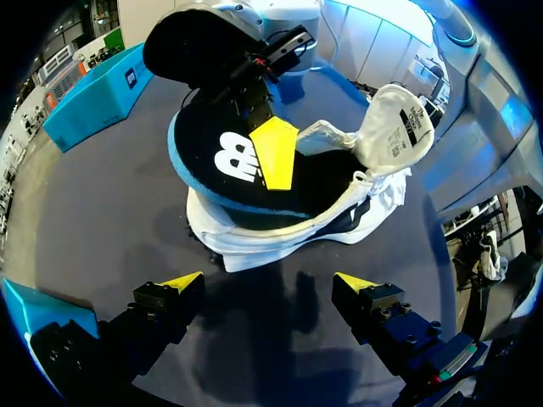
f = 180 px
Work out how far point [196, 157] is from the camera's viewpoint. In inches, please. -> 2.7
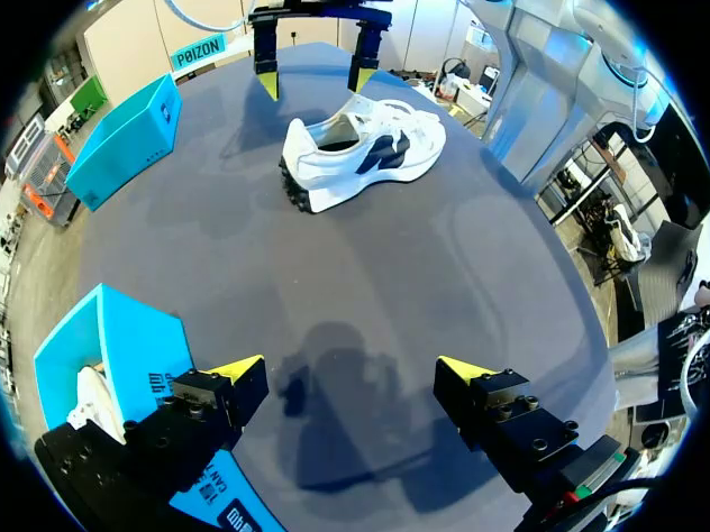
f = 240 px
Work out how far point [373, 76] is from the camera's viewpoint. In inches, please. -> 21.0
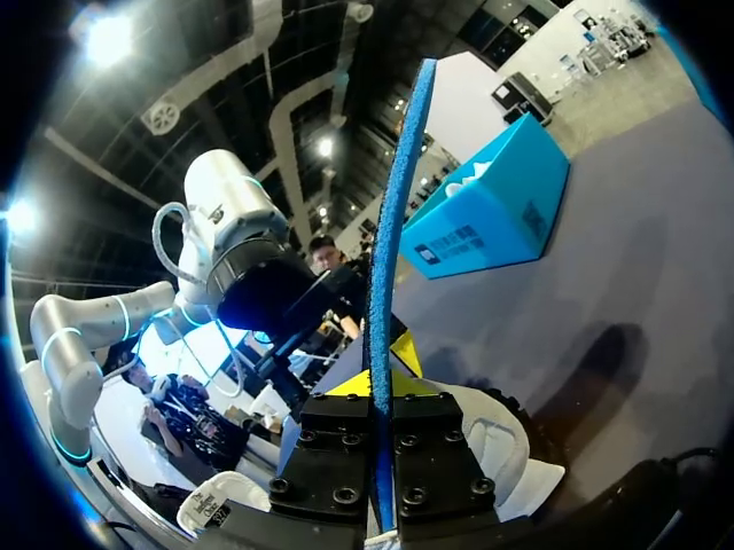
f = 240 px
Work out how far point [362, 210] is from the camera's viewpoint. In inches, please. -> 294.4
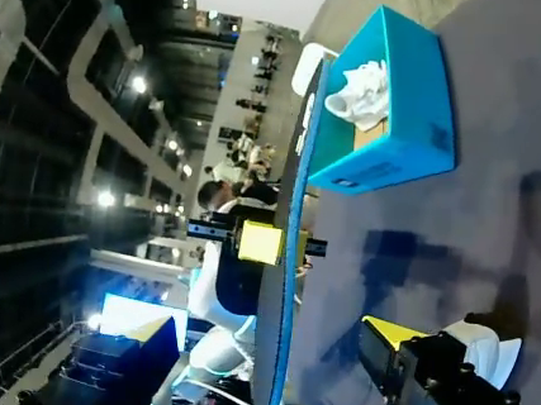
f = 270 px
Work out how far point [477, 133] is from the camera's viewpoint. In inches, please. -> 12.0
